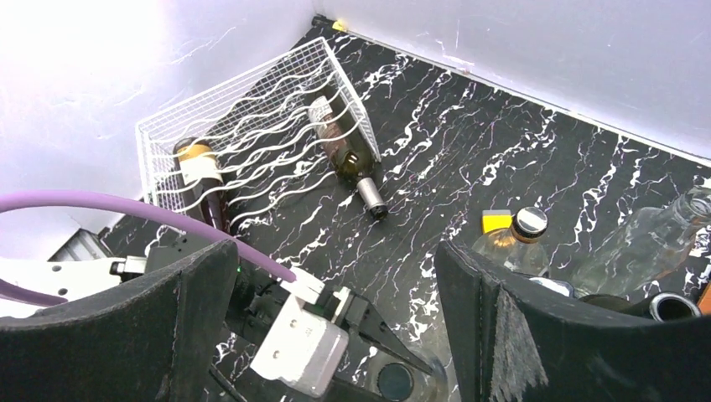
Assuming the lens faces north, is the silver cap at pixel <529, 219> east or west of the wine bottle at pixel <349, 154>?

east

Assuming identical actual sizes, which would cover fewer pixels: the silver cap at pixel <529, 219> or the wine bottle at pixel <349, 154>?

the wine bottle

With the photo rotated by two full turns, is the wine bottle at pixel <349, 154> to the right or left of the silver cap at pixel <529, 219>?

left

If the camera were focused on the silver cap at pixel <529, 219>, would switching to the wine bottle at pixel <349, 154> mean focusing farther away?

yes

